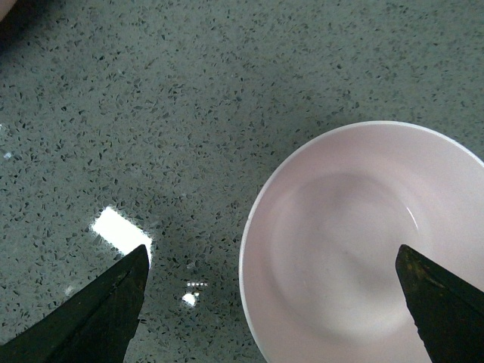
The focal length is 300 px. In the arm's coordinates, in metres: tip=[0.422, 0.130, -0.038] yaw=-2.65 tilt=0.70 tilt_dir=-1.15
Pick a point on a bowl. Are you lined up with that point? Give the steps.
Bowl: pixel (372, 187)
Where the gripper would land, going straight down: (250, 247)
Error right in the picture ≈ 0.063 m
Error up in the picture ≈ 0.032 m
Picture right, in the arm's axes = (cos(yaw), sin(yaw)) = (cos(-2.65), sin(-2.65)) = (-0.882, -0.472)
Picture up, in the arm's axes = (-sin(yaw), cos(yaw)) = (0.472, -0.882)
Move = error right * picture right + error up * picture up = 0.063 * (-0.882, -0.472) + 0.032 * (0.472, -0.882) = (-0.040, -0.058) m
New position = tip + move = (0.422, 0.130) + (-0.040, -0.058) = (0.382, 0.072) m
Distance to move = sqrt((-0.040)^2 + (-0.058)^2) = 0.070 m
Lined up (within 0.02 m)? 0.070 >= 0.02, so no
